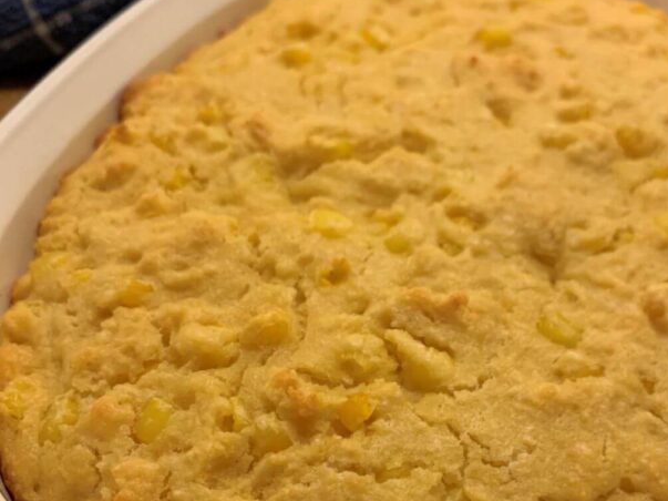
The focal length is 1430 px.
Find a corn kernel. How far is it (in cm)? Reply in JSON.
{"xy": [421, 363], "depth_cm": 29.1}
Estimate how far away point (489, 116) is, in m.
0.342
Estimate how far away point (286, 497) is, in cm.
27.9
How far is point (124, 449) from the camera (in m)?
0.291
